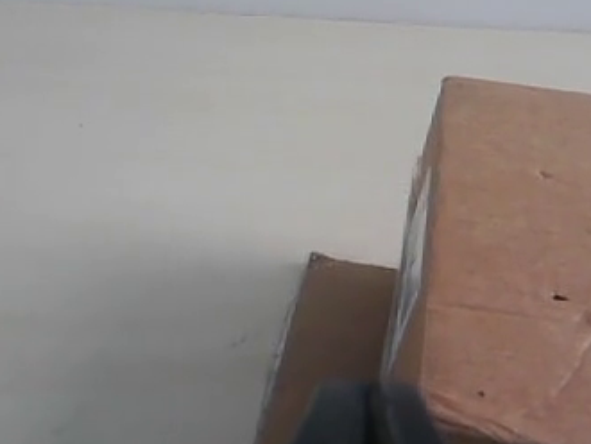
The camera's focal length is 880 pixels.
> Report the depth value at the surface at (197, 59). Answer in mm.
Around 598 mm
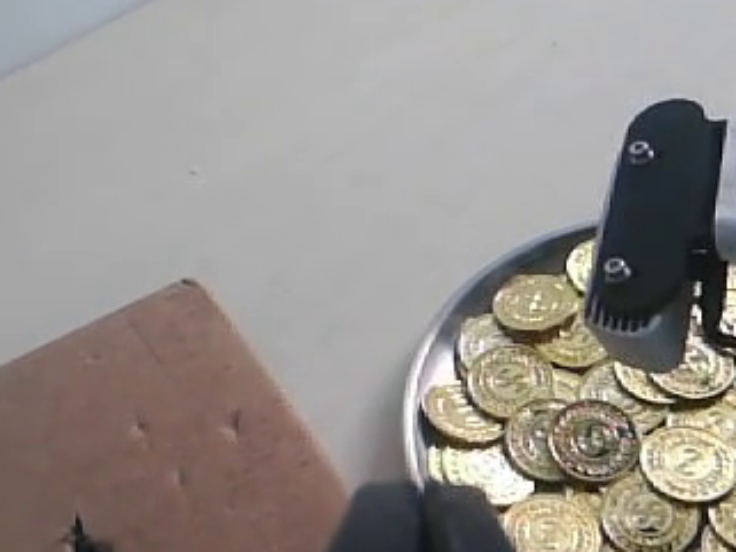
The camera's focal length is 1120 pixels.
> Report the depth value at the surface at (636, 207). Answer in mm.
Around 337 mm
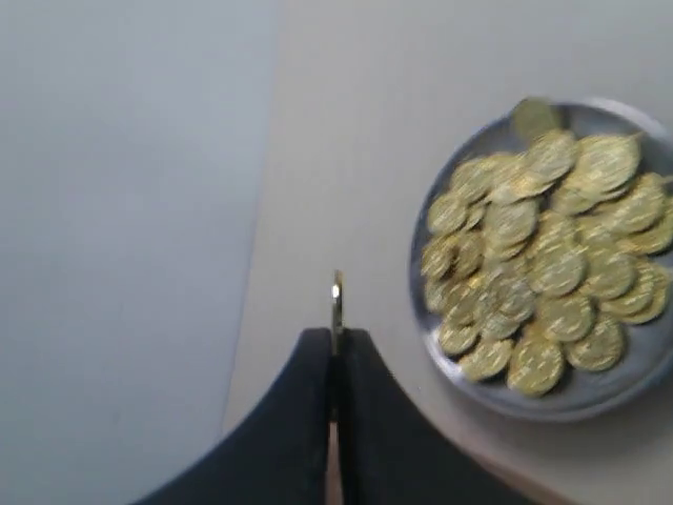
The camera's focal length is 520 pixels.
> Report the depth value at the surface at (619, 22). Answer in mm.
Around 327 mm
